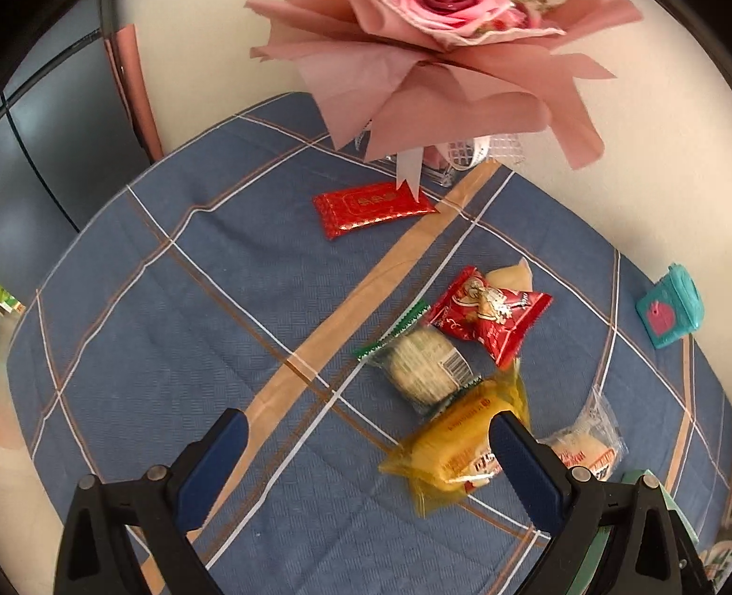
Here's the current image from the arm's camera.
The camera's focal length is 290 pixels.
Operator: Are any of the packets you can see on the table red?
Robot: Yes, some are red.
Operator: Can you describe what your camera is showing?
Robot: My two gripper fingers are over a table with a blue plaid cover, holding several wrapped snacks, a small teal container and a bouquet in pink wrapping.
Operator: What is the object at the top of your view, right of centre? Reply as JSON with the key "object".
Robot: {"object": "flower bouquet in pink wrapping"}
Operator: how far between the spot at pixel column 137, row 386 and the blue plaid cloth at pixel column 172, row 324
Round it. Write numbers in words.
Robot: Six centimetres
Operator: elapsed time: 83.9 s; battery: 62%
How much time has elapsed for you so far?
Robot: 83.9 s
